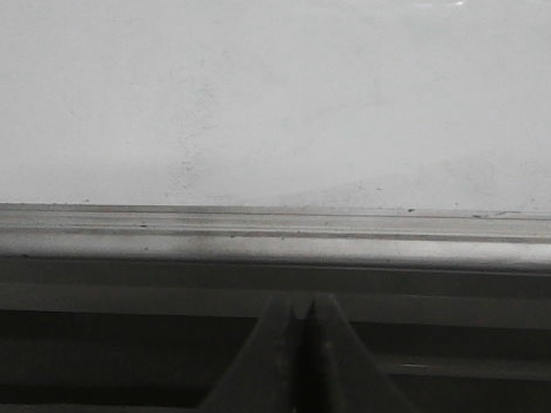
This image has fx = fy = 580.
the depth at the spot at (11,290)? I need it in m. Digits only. 0.239
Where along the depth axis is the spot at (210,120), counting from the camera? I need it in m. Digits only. 0.222
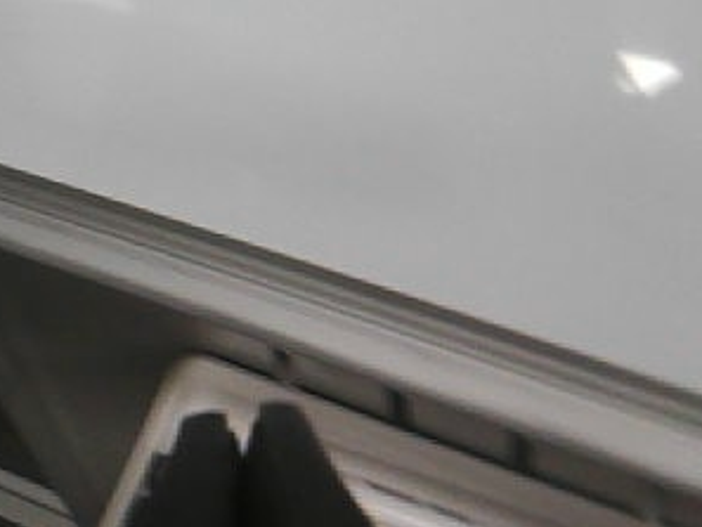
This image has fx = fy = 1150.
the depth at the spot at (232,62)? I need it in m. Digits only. 0.245
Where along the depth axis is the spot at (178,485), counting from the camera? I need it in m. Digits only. 0.095
